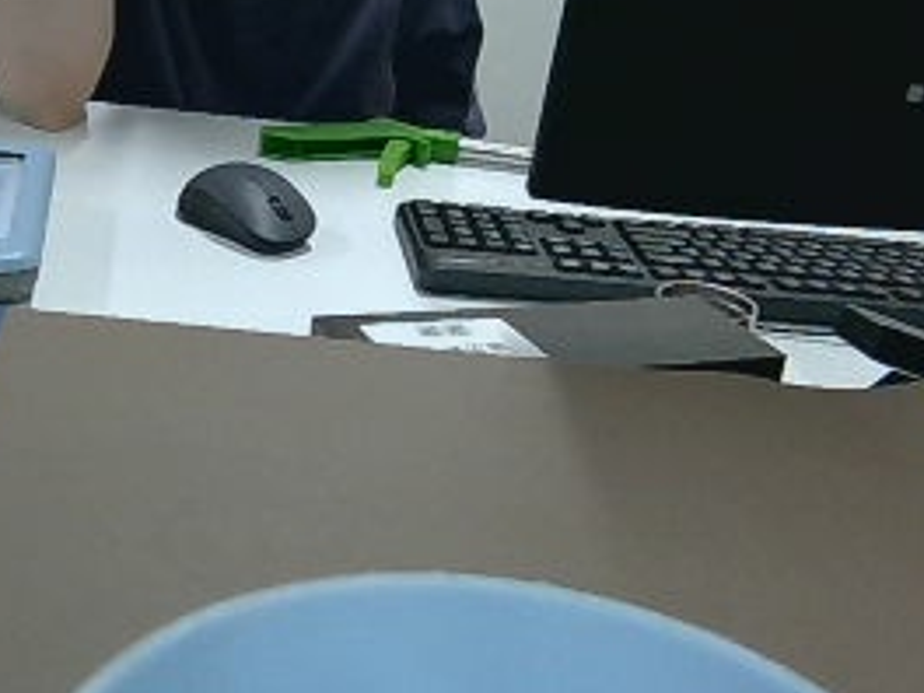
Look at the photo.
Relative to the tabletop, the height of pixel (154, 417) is 0 cm.
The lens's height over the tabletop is 27 cm.
